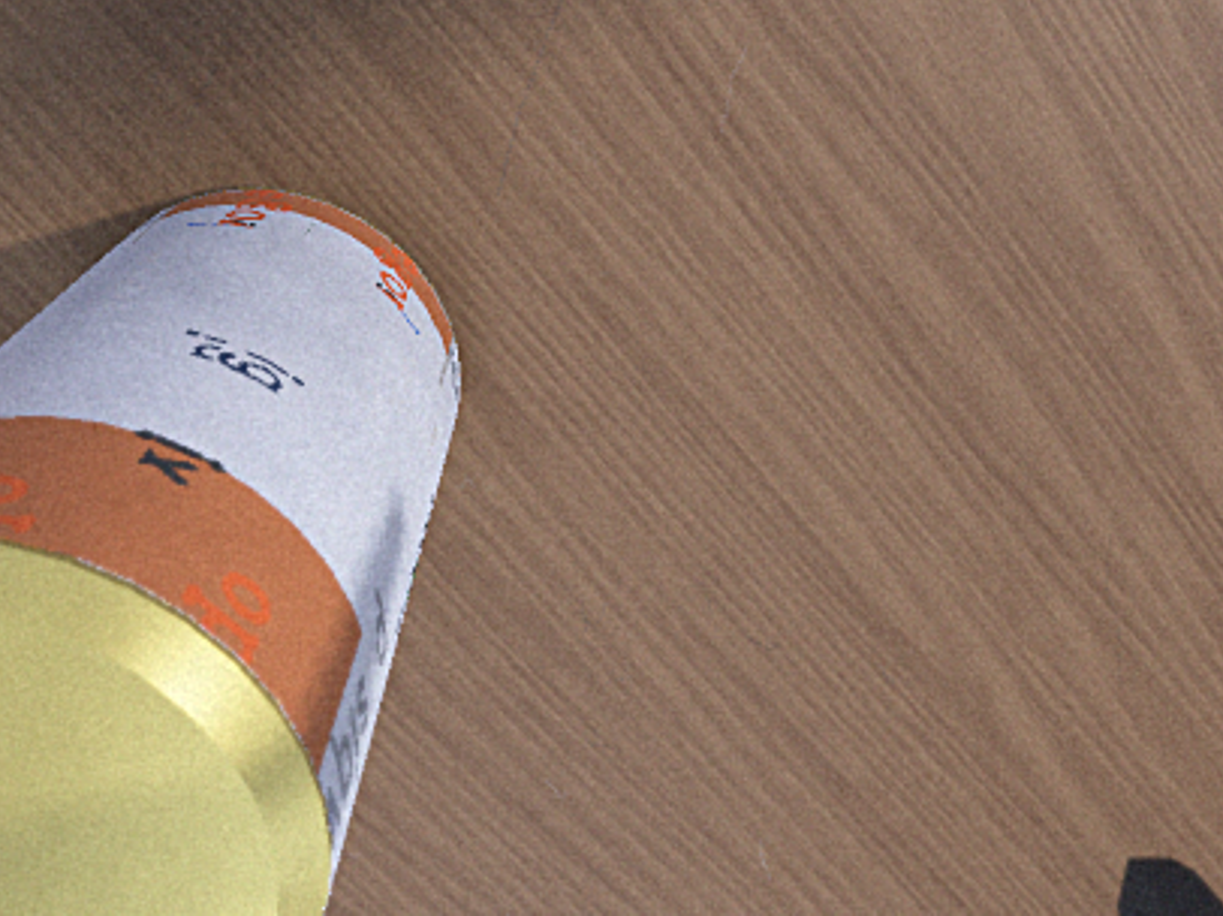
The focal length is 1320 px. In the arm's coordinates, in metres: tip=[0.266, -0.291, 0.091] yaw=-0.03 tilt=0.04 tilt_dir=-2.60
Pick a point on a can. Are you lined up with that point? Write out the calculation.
Can: at (88, 598)
Where the gripper would land: (591, 210)
Error right in the image ≈ -0.041 m
Error up in the image ≈ -0.001 m
Image right, in the arm's axes = (cos(yaw), sin(yaw)) = (cos(-0.03), sin(-0.03)) = (1.000, -0.030)
Image up, in the arm's axes = (-sin(yaw), cos(yaw)) = (0.030, 1.000)
Move = error right × image right + error up × image up = -0.041 × (1.000, -0.030) + (-0.001) × (0.030, 1.000) = (-0.041, 0.000) m
New position = tip + move = (0.266, -0.291) + (-0.041, 0.000) = (0.225, -0.291) m
Distance to move = √((-0.041)² + 0.000²) = 0.041 m
Lined up (within 0.02 m)? 0.041 ≥ 0.02, so no
